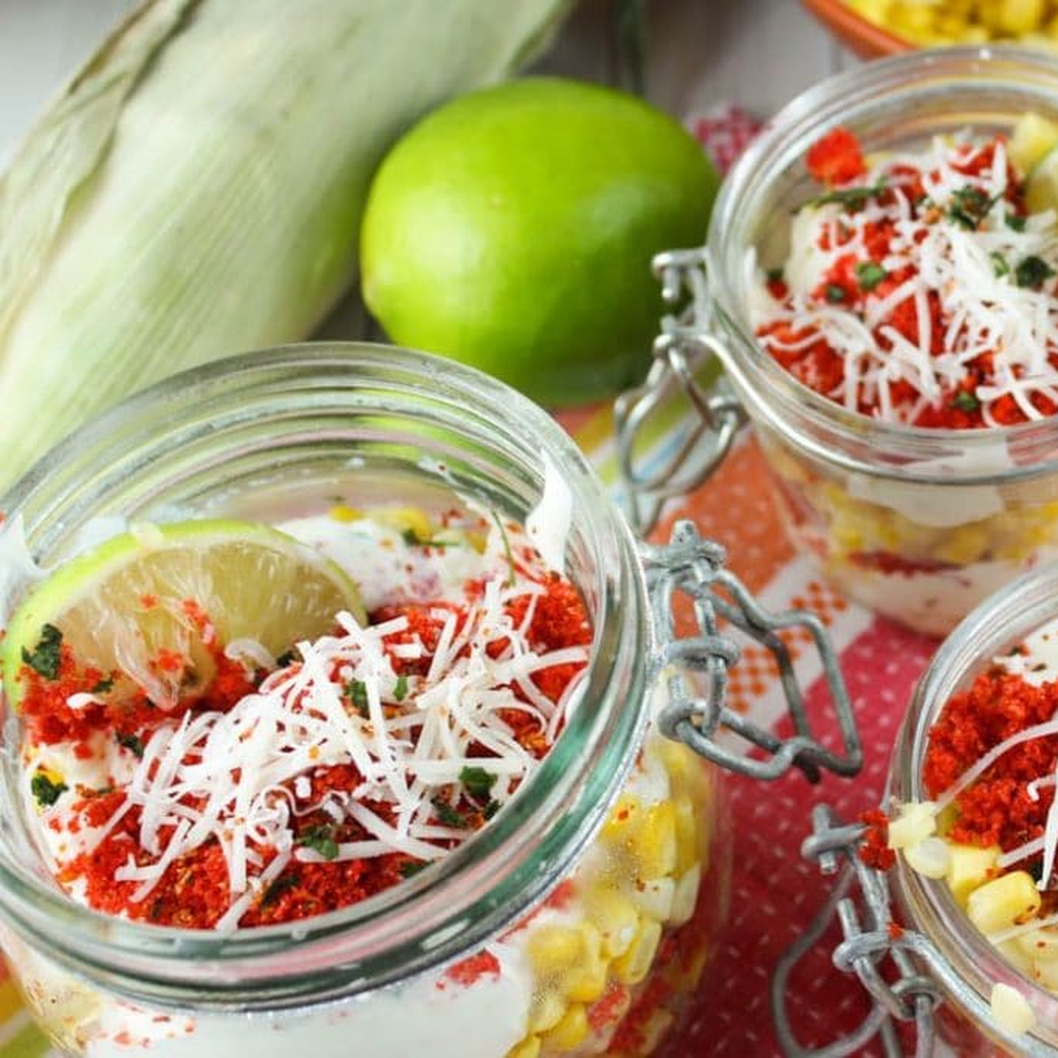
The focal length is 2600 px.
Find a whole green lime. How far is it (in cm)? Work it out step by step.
Position in the image: (533, 234)
Opposite edges: (369, 304), (708, 160)
Span in the image = √((708 - 369)² + (304 - 160)²) = 368 px
Physical span ≈ 6.4 cm
Distance from the camera = focal length × physical span / span in the image = 2600 × 6.4 / 368 = 45.2 cm
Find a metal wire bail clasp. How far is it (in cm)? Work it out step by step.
Position in the image: (665, 389)
Opposite edges: (646, 532), (694, 250)
Span in the image = √((694 - 646)² + (532 - 250)²) = 286 px
Physical span ≈ 4.8 cm
Distance from the camera = focal length × physical span / span in the image = 2600 × 4.8 / 286 = 43.6 cm
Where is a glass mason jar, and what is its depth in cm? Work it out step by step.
Position in the image: (889, 471)
Opposite edges: (804, 95), (1004, 581)
Span in the image = √((1004 - 804)² + (581 - 95)²) = 526 px
Physical span ≈ 8.4 cm
Distance from the camera = focal length × physical span / span in the image = 2600 × 8.4 / 526 = 41.5 cm
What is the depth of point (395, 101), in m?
0.48
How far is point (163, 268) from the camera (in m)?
0.45
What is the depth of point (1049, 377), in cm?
40.1
